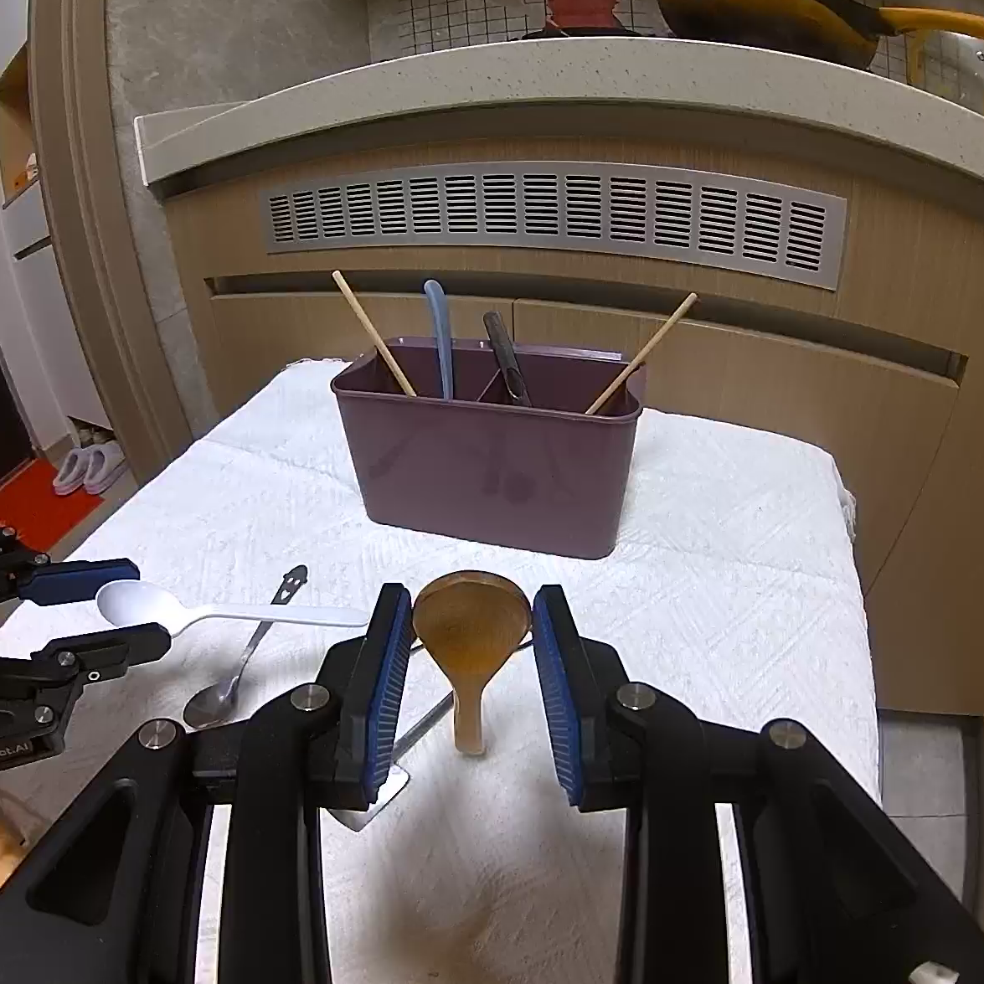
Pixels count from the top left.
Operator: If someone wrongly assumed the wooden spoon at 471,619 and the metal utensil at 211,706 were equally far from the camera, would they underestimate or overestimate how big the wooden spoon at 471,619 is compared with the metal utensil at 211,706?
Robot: overestimate
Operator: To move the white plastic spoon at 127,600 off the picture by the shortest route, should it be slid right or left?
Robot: left
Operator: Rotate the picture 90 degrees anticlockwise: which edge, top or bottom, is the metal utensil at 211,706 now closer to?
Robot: bottom
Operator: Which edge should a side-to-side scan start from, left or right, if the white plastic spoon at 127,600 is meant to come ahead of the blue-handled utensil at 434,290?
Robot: left
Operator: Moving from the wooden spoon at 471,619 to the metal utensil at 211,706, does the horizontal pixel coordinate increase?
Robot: no
